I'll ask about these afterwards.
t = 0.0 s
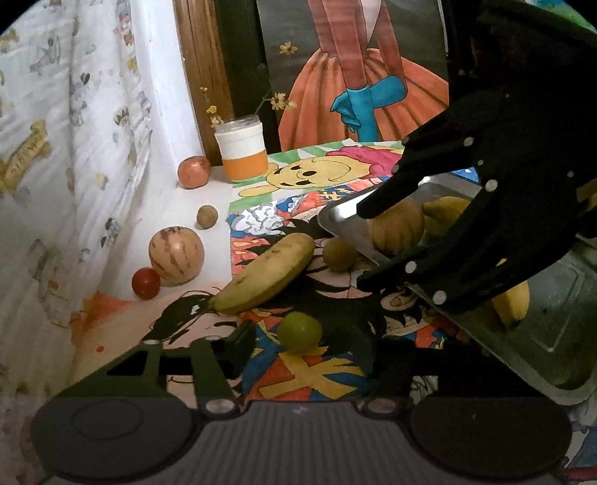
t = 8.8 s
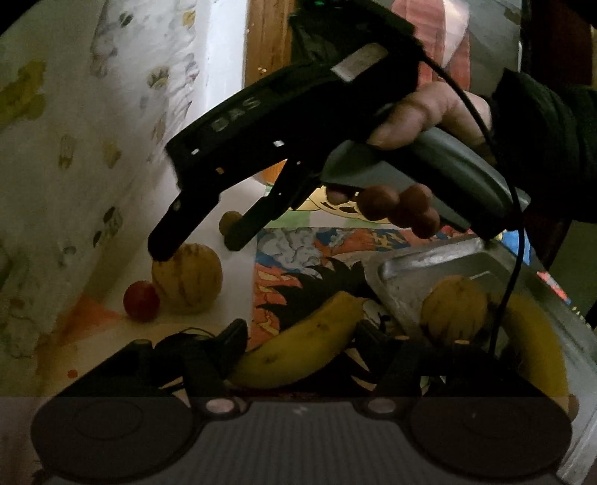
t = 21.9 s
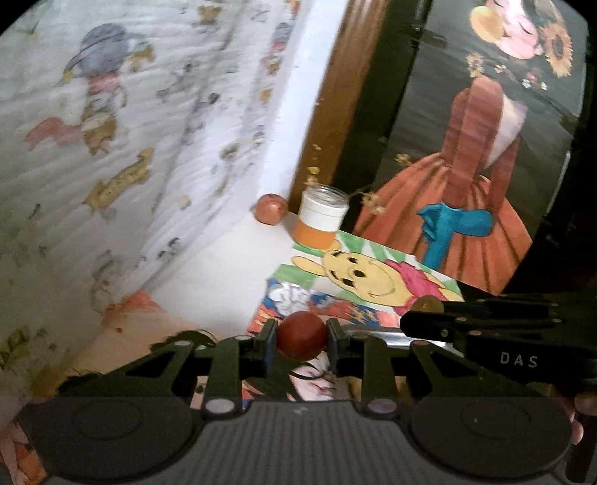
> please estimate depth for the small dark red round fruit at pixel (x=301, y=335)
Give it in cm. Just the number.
13.8
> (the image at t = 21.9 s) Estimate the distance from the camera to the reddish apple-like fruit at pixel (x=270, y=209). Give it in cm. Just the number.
53.2
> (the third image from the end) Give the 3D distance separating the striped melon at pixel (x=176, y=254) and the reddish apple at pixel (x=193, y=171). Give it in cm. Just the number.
29.6
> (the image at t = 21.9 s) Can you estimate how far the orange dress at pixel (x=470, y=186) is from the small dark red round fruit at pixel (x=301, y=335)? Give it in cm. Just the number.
78.5
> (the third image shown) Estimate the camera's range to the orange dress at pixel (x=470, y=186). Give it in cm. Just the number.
68.7
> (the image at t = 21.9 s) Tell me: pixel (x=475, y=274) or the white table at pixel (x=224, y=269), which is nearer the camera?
white table at pixel (x=224, y=269)
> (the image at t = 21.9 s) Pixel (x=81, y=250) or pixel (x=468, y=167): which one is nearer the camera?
pixel (x=81, y=250)
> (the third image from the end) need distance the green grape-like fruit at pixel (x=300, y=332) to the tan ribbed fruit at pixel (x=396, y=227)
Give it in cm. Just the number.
11.8
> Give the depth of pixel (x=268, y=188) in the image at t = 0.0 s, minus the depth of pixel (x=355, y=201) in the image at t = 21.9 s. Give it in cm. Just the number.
-38.0
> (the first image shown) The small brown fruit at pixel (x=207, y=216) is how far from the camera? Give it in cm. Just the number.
32.5
